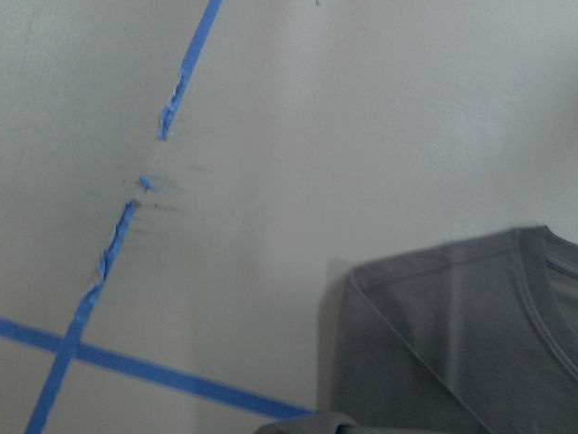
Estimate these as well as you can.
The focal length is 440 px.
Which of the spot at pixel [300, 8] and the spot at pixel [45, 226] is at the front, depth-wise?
the spot at pixel [45, 226]

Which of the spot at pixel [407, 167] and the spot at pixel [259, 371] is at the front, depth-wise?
the spot at pixel [259, 371]

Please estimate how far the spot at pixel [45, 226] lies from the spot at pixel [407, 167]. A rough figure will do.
10 in

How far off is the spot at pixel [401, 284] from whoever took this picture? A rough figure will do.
11 in

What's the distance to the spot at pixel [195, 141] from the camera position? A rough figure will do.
12 in

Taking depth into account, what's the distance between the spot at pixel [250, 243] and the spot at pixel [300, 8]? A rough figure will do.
8 in

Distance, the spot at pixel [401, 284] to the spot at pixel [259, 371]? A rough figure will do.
4 in

